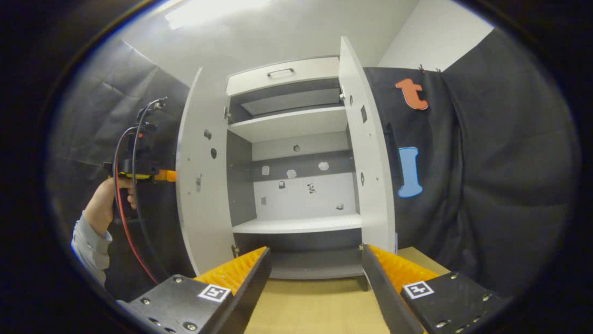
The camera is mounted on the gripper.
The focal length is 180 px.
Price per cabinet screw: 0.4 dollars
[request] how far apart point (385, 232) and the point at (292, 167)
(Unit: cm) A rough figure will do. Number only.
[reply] 65
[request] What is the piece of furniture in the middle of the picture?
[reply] An open white cabinet
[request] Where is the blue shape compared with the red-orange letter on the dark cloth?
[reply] Below it
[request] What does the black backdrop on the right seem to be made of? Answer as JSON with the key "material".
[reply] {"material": "fabric"}
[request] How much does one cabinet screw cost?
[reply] One cabinet screw costs 0.4 dollars.
